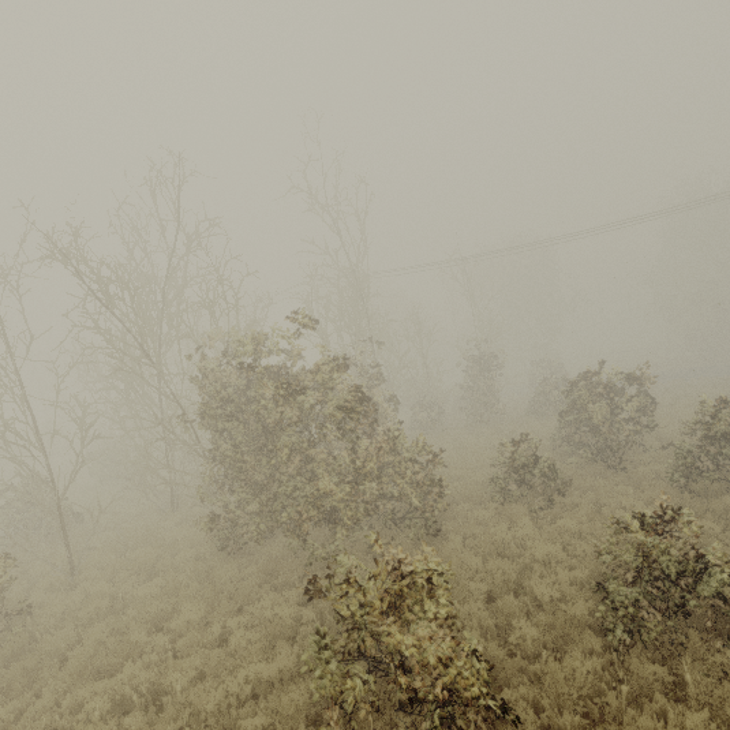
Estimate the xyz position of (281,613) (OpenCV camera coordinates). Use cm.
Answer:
(-162, 485, 839)

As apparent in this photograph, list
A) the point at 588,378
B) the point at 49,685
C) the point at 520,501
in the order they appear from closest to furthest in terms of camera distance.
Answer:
the point at 49,685
the point at 520,501
the point at 588,378

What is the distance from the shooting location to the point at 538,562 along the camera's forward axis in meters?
9.60

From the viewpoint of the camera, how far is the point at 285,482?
32.7 feet

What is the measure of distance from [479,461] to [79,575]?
14.3m

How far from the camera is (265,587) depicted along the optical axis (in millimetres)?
10037

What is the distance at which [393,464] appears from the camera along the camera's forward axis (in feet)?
39.9

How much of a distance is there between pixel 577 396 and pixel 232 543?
41.1ft

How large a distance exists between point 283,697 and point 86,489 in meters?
21.8

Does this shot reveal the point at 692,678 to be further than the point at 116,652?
No

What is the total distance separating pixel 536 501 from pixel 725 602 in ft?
21.1

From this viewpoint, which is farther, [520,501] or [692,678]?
[520,501]

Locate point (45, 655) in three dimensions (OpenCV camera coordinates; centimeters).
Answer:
(-643, 587, 862)

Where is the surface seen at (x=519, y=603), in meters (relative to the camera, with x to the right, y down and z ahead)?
(2.82, 4.39, 7.96)

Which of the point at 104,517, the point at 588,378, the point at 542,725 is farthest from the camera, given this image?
the point at 104,517

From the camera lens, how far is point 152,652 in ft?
28.3

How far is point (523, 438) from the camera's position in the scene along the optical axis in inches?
517

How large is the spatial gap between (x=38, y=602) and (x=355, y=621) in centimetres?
1017

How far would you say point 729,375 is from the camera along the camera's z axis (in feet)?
99.7

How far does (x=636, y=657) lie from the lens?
637 cm

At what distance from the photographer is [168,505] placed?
58.1 ft

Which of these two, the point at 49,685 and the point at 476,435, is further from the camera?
the point at 476,435
